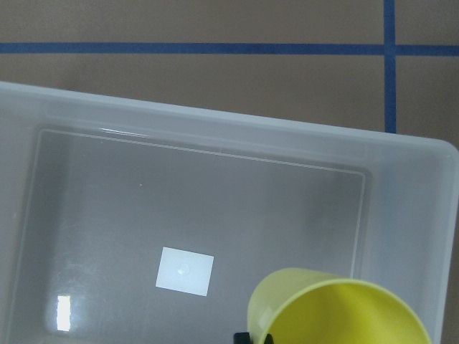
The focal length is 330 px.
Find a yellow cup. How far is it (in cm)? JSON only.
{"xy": [337, 312], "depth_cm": 21.4}
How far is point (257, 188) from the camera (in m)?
0.29
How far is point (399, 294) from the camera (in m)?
0.23
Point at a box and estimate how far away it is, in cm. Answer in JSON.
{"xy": [216, 119], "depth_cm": 19.6}
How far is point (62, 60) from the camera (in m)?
0.30
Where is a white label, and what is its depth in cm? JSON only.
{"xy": [185, 271], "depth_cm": 28.7}
